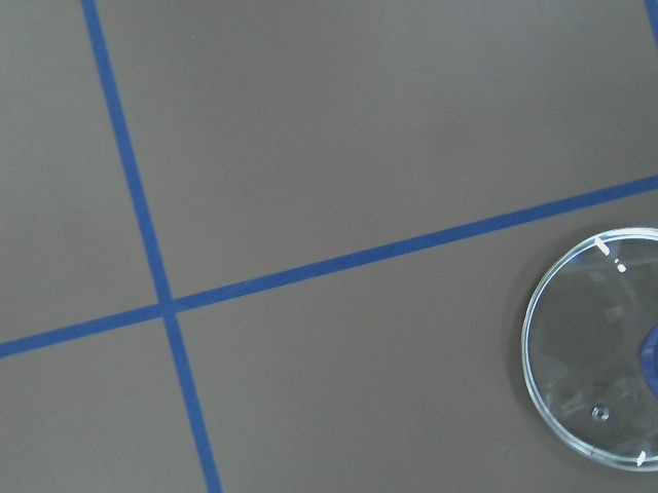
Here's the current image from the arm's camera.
Input: Distance, the spot at 25,277 to the spot at 243,372? In mm, please. Reply in plain English.
Output: approx 169 mm
Input: distance camera the spot at 630,278
In mm, please. Reply in plain English.
Output: Estimated at 348 mm.
Input: the depth at the spot at 25,277? In mm, please. Reply in plain English.
Output: Somewhere near 338 mm.
Input: So how far away from us is the spot at 396,85 in this picture? In mm, please. Reply in plain English.
Output: It's 348 mm away.
Input: Estimate how far from the lens the spot at 255,477 is. In mm, please. Reply in plain English.
Output: Somewhere near 338 mm.
Input: Tell me the distance between the camera and the spot at 137,260. In mm, please. Reply in plain English.
Output: I'd say 340 mm.
